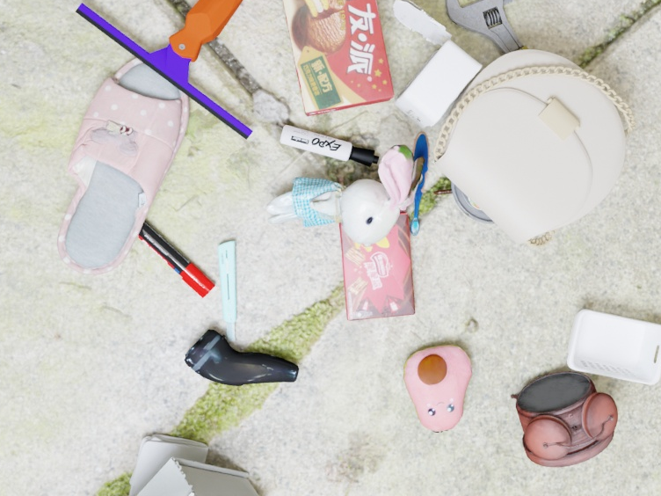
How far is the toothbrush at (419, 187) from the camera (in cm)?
104.5
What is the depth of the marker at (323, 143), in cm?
102.3
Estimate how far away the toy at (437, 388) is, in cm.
104.2
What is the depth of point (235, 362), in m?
0.980
